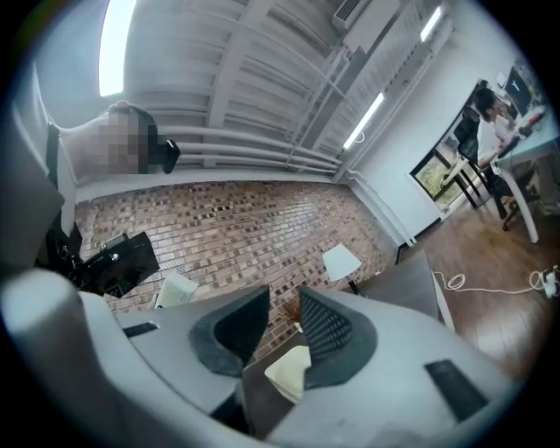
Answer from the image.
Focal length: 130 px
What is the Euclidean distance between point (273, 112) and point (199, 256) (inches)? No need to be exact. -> 76 in.
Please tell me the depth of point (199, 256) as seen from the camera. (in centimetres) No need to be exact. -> 84 cm.
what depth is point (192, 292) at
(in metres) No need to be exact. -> 0.30 m.
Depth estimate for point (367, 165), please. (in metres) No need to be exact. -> 2.59 m.
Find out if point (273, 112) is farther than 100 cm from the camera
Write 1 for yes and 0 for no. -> 1
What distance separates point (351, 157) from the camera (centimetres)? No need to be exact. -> 250 cm.
